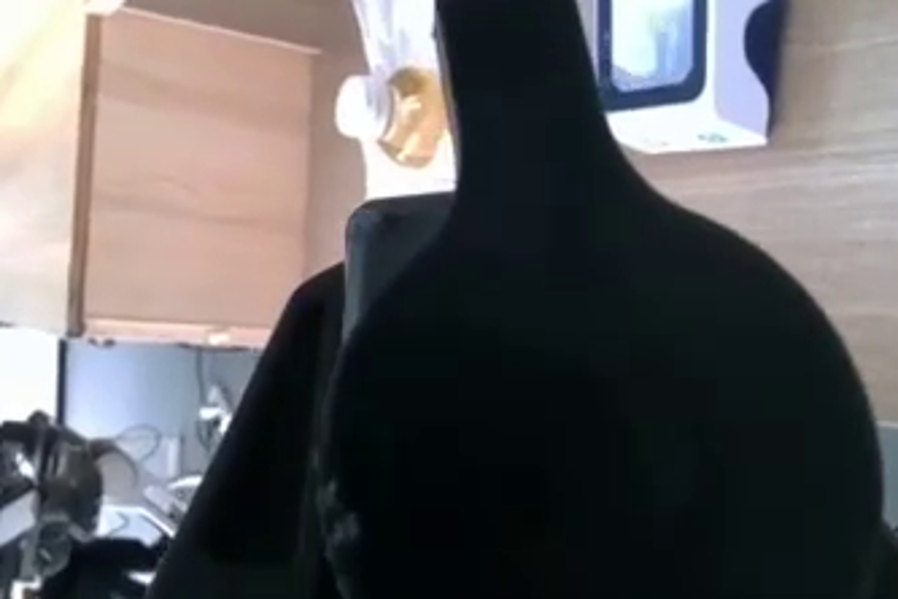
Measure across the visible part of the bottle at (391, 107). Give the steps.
Physical size ≈ 5.3 cm
Endpoints: (391, 76), (391, 157)
Size in pixels = 157 − 76 = 81 px
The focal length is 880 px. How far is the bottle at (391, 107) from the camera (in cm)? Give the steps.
Distance from the camera = focal length × physical size ÷ size in pixels = 880 × 5.3 ÷ 81 = 57.6 cm
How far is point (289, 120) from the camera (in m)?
1.00
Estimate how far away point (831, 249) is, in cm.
46.0
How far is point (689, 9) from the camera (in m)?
0.48
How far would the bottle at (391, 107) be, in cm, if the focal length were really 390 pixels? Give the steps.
Distance from the camera = focal length × physical size ÷ size in pixels = 390 × 5.3 ÷ 81 = 25.5 cm
